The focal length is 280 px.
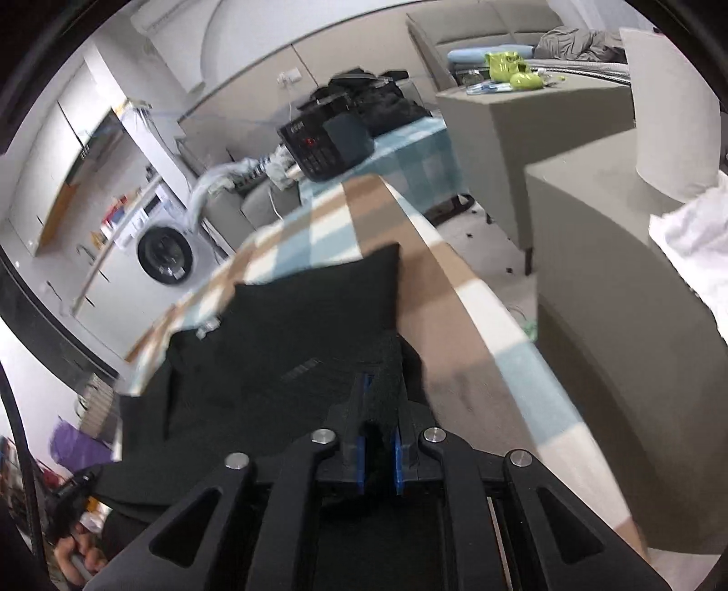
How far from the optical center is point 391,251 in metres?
0.24

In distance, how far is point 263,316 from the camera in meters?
0.28

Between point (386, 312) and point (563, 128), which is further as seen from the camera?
point (563, 128)

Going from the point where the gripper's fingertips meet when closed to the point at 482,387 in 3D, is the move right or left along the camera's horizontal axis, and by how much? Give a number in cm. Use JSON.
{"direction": "right", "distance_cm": 6.1}

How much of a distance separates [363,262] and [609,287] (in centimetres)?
20.5

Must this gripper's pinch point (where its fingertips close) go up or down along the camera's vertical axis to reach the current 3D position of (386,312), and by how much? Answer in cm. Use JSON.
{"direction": "up", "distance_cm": 3.7}

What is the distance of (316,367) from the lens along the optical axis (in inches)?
8.23

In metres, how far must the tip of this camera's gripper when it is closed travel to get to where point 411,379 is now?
0.04

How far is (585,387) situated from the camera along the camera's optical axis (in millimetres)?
225

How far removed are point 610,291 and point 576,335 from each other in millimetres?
89

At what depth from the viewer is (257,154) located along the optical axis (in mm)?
1731

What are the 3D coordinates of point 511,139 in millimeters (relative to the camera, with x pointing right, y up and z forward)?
(256, 324, 396)

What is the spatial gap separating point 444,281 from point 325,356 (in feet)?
0.36

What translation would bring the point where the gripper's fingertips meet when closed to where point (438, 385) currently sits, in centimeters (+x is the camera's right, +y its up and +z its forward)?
(3.8, -0.7, 3.0)

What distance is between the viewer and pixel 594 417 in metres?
0.22

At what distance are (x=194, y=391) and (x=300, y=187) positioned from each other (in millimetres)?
862

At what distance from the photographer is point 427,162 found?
798 millimetres

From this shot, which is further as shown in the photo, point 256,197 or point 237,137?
point 237,137

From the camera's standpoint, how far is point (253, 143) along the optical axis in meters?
1.68

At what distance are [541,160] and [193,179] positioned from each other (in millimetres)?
1852

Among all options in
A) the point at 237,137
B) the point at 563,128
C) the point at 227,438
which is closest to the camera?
the point at 227,438

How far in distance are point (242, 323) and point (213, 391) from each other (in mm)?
84

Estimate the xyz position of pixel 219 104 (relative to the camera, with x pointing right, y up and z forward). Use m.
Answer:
(-1.165, 1.575, 1.403)

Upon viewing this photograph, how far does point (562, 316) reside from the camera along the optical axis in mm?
227

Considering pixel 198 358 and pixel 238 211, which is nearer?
pixel 198 358

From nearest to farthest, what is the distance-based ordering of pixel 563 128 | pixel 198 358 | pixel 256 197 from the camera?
pixel 198 358 < pixel 563 128 < pixel 256 197

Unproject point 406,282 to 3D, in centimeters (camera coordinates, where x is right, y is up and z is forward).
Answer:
(2.7, 2.5, 22.6)
